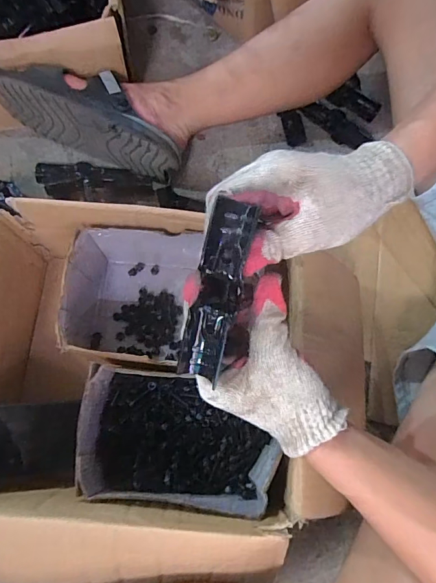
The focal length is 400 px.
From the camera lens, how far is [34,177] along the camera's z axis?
1.945 ft

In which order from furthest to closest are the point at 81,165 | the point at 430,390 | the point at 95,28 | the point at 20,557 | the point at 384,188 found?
the point at 81,165 → the point at 95,28 → the point at 430,390 → the point at 20,557 → the point at 384,188

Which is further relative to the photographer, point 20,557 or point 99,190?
point 99,190

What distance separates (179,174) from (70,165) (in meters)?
0.157

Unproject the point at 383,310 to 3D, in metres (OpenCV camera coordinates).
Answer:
(0.223, 0.025, 0.546)

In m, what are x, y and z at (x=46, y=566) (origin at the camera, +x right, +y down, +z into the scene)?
(-0.158, 0.252, 0.371)

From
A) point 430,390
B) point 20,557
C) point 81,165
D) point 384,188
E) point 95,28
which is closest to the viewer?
point 384,188

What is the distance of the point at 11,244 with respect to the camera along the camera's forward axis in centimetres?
43.8

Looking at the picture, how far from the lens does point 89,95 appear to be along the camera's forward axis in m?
0.525

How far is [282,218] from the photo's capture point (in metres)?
0.289

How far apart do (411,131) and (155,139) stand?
32.8 centimetres

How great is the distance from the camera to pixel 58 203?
428 mm

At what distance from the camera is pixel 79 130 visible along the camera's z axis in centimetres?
55.0

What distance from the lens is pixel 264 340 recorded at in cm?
29.7

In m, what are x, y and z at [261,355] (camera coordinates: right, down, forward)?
(0.032, 0.047, 0.297)

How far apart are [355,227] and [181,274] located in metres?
0.287

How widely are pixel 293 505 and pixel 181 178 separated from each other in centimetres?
44.8

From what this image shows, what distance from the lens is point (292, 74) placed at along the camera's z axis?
54.3 centimetres

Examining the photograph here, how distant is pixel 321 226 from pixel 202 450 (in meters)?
0.291

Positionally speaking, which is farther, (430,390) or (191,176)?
(191,176)

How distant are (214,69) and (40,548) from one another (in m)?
0.590

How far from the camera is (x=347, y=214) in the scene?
282 mm

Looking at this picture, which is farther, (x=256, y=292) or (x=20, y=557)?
(x=20, y=557)
